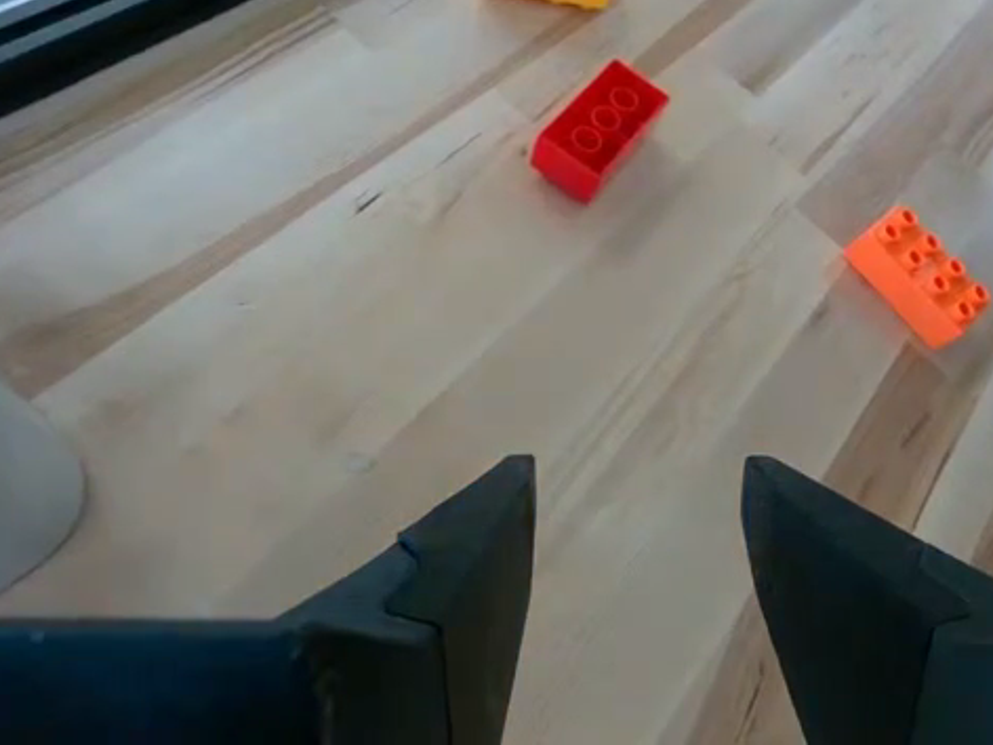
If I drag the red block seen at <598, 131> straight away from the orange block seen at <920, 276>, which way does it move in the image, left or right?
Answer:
left
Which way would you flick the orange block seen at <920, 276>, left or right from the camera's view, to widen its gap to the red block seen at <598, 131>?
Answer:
right
